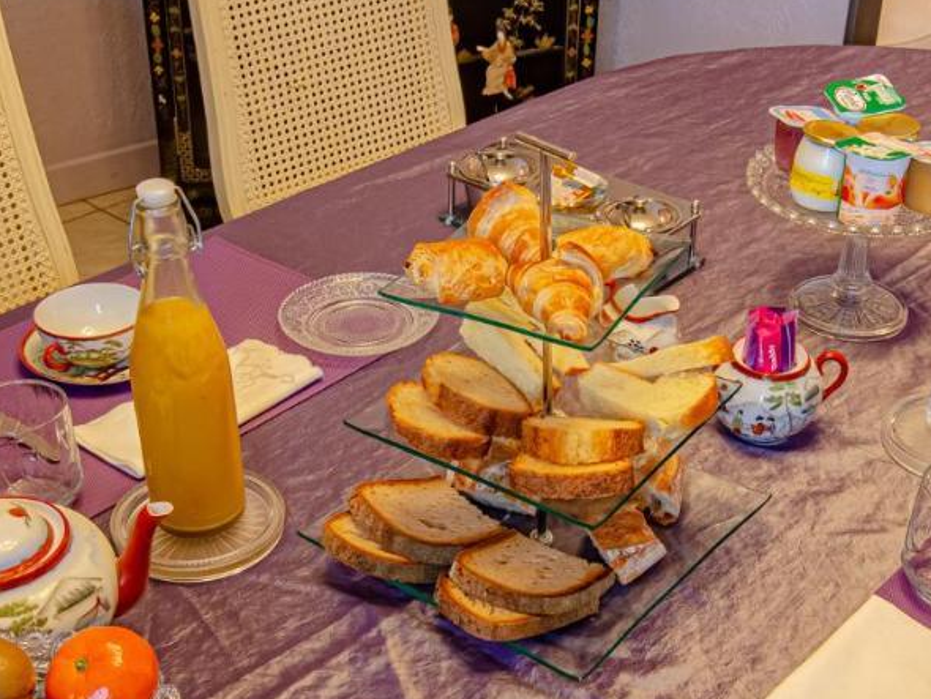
The glass bottle with orange juice at (182, 371) sits 1.3 m from the camera.
